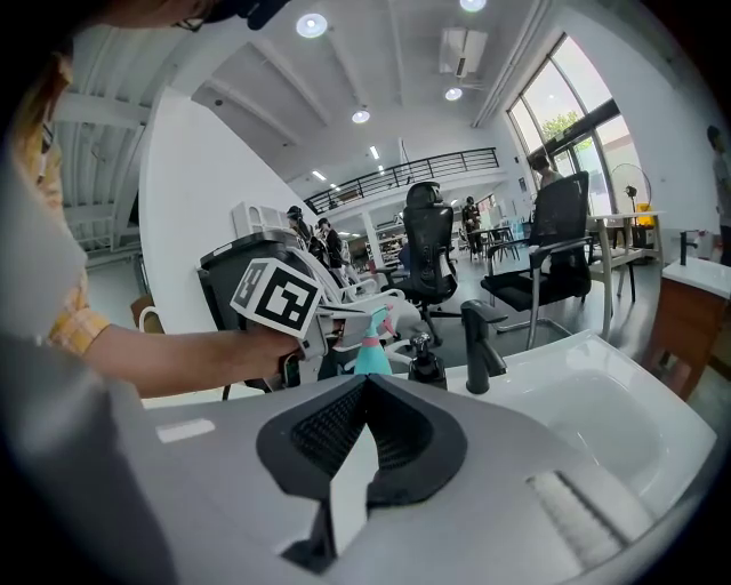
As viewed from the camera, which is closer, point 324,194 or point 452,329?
point 452,329

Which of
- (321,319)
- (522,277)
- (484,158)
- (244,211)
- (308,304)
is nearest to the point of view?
(308,304)

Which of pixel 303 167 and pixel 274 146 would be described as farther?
pixel 303 167

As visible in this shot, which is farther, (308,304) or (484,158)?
(484,158)

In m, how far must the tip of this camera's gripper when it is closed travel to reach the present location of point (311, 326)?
0.099

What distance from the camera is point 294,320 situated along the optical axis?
0.168 meters

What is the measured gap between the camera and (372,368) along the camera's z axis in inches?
11.17

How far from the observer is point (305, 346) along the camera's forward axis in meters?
0.182

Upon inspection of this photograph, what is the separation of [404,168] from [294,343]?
6629 millimetres

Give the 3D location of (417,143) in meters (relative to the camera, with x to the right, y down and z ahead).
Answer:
(1.641, -4.861, 4.542)

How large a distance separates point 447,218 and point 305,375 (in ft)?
4.130

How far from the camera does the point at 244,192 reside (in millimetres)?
2055

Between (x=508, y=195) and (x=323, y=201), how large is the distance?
6.167 m

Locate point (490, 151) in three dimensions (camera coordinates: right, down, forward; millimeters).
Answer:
(3832, -4347, 3795)

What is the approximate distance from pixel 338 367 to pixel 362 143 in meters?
6.390

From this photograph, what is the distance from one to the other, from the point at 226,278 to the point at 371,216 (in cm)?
586.7

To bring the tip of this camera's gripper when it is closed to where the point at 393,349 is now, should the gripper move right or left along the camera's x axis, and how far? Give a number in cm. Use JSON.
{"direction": "right", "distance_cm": 17.6}

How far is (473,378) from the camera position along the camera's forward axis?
10.59 inches

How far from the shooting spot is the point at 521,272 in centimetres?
85.0

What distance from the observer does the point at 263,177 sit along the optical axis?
249.8cm

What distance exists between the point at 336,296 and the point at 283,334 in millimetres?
607

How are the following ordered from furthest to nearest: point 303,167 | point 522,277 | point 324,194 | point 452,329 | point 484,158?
1. point 324,194
2. point 303,167
3. point 484,158
4. point 452,329
5. point 522,277

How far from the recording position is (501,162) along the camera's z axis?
12.033 ft

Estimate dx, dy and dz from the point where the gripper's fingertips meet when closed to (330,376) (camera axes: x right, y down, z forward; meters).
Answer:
(-0.214, 0.460, 0.846)

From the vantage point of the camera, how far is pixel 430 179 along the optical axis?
4.658 m

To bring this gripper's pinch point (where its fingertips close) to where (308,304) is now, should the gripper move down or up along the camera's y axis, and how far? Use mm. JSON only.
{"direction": "up", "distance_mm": 38}

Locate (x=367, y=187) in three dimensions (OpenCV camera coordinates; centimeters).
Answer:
(-1.8, -363.2, 556.0)
